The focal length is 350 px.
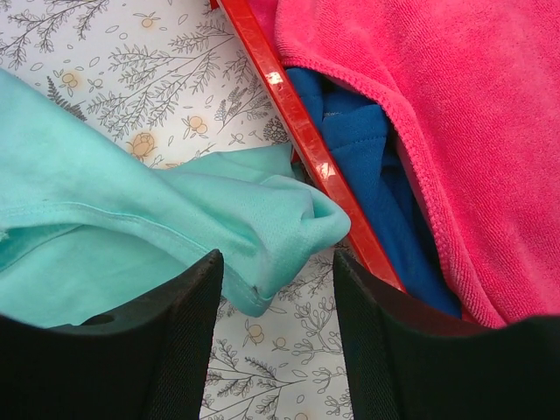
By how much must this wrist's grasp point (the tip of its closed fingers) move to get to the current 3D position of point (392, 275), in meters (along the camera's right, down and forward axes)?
(0.061, 0.013, 0.032)

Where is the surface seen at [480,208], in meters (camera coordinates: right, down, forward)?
(0.111, -0.003, 0.189)

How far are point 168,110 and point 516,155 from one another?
0.240m

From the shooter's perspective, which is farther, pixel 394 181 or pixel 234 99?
pixel 234 99

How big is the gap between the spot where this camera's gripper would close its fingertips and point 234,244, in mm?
47

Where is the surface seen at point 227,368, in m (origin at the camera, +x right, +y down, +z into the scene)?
(-0.037, 0.111, 0.245)

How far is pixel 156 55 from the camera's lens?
0.279 m

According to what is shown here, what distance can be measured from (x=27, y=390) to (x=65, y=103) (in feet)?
0.952

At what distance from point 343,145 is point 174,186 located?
10.0cm

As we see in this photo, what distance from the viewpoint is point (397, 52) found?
217mm

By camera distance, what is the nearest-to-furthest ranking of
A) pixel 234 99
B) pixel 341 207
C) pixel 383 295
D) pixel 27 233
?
pixel 383 295 < pixel 341 207 < pixel 27 233 < pixel 234 99

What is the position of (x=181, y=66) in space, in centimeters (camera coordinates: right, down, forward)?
(-8.0, -12.0, 27.8)

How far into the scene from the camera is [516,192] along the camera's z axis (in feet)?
0.602

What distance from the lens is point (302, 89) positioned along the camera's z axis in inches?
8.05

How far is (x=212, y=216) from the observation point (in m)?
0.197

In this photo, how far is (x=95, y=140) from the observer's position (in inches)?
8.27

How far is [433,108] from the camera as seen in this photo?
0.203 meters

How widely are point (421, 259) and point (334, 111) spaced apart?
10.1 cm

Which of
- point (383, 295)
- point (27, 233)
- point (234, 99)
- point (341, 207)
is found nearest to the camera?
point (383, 295)

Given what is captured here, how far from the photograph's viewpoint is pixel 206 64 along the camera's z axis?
27.9 cm

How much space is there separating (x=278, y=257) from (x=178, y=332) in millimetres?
90

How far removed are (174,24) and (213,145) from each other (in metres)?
0.111

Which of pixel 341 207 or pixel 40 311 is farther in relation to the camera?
pixel 40 311

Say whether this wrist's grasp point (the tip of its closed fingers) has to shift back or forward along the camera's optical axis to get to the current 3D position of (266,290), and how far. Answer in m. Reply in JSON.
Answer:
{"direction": "forward", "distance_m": 0.033}

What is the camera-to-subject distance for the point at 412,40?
0.680 ft

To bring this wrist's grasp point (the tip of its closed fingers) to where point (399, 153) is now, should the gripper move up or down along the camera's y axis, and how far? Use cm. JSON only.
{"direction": "up", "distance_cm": 5.2}

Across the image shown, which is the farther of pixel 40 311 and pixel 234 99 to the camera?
pixel 234 99
